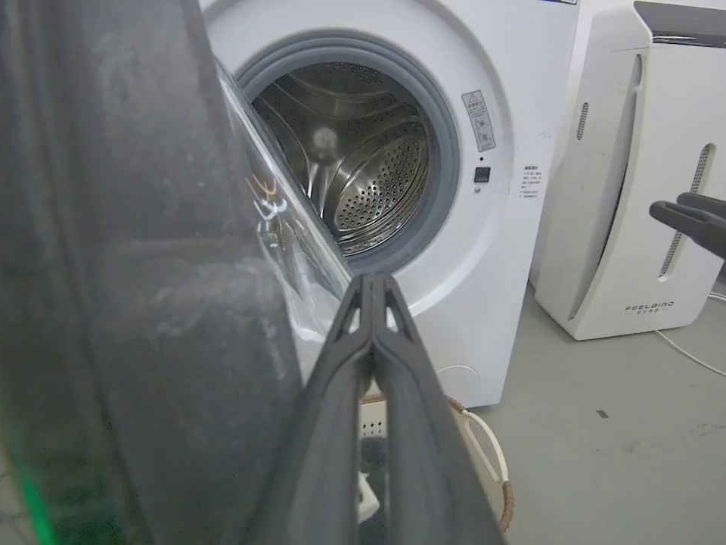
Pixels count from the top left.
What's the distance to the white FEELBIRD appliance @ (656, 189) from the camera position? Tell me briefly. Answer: That's 0.716 meters.
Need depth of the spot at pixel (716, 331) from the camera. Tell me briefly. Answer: 0.937 meters from the camera.
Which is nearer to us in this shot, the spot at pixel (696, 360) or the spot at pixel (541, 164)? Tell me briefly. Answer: Going with the spot at pixel (541, 164).
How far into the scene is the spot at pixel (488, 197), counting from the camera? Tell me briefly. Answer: 0.534 meters or so.
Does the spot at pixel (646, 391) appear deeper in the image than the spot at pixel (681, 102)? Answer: Yes.
